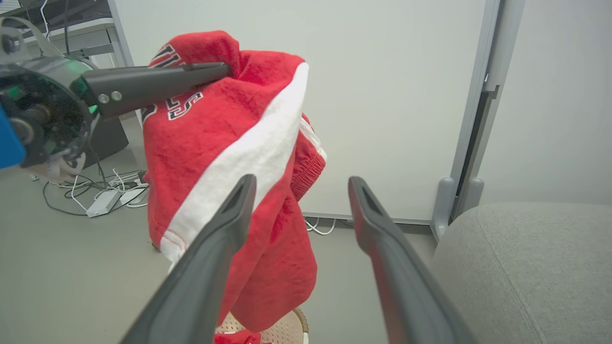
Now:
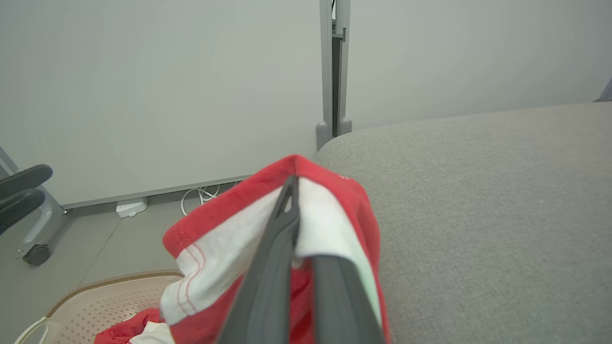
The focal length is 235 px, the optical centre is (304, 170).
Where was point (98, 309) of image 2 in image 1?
hidden
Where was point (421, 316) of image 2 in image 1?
out of view
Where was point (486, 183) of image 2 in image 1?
out of view
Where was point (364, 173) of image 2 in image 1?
[546, 263]
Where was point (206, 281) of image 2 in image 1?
moved
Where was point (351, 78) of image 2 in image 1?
[494, 136]
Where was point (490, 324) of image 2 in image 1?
out of view
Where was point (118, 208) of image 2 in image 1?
hidden
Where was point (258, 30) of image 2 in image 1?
[404, 81]
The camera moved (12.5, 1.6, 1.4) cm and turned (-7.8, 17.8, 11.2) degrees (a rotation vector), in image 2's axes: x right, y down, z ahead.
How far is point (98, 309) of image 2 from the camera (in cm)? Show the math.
In image 1: hidden, so can't triangulate
Depth: about 46.7 cm
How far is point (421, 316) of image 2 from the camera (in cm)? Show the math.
In image 1: out of view, so can't triangulate
Depth: about 19.5 cm
